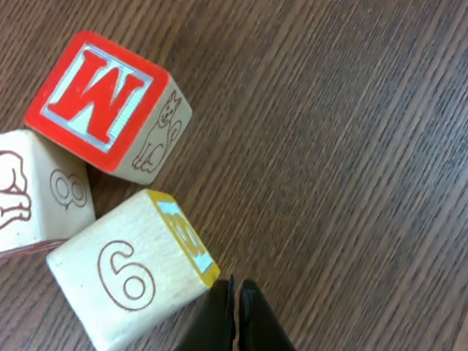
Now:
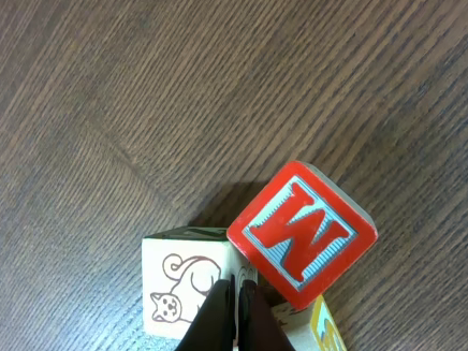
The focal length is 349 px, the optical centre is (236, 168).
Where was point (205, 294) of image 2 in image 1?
[7, 192]
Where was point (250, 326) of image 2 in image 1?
on the gripper
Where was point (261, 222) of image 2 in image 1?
[59, 97]
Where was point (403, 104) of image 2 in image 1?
[197, 6]
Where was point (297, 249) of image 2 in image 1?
[99, 111]
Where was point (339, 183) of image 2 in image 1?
hidden
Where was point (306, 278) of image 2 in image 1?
[112, 136]
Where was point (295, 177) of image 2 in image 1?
[86, 45]
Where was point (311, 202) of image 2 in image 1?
[105, 63]
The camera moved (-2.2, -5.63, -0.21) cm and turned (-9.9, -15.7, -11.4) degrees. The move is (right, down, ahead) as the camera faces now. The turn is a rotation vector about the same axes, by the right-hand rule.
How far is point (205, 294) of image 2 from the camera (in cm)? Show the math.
Match in image 1: (7, 192)
Lens distortion: small
Corrected for the turn = (7, 192) rotated by (9.9, 15.7, 11.4) degrees = (129, 100)
Shift in y = 100 - 294 = -194 px
Pixels from centre = 100 - 168 = -68 px
Depth = (focal length * move down - pixels from centre * move ahead) / shift = (349 * (-5.63) - (-68) * (-0.21)) / (-194) = (-1964.87 - 14.28) / (-194) = -1979.15 / (-194) = 10.2 cm
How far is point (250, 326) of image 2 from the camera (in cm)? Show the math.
Match in image 1: it moves with the camera, so can't triangulate
Depth: about 6.7 cm
